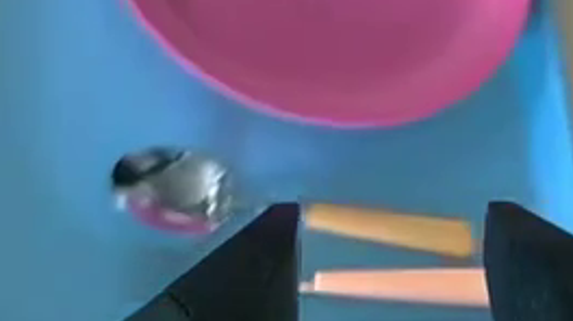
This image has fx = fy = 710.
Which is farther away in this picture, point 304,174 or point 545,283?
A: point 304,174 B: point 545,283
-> A: point 304,174
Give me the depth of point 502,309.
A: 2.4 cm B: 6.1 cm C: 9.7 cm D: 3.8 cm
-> C: 9.7 cm
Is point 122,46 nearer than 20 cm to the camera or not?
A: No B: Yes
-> A: No
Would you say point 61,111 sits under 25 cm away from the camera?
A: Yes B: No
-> B: No
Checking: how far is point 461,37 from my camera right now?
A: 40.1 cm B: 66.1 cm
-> A: 40.1 cm
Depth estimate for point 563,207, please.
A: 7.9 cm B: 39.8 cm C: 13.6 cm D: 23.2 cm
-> B: 39.8 cm
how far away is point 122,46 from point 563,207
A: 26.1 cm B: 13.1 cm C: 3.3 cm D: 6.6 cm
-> A: 26.1 cm
